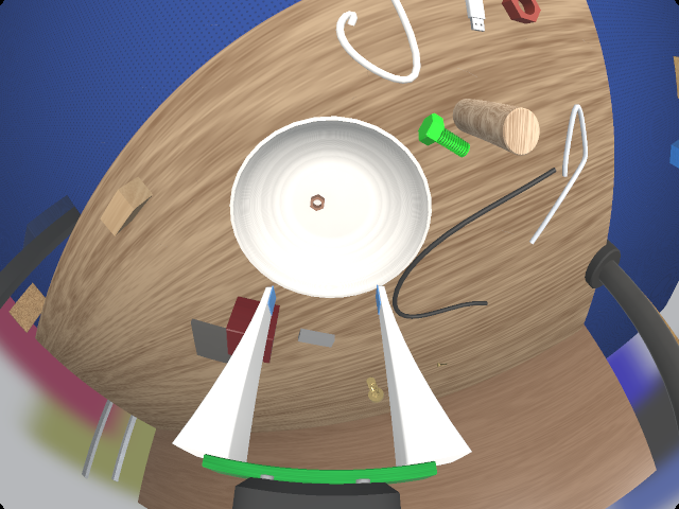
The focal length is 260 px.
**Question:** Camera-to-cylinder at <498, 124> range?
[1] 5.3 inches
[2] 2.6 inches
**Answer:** 1

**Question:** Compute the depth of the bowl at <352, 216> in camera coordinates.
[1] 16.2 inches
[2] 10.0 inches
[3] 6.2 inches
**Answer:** 2

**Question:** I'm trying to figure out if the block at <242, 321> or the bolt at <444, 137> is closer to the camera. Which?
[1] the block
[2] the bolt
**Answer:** 2

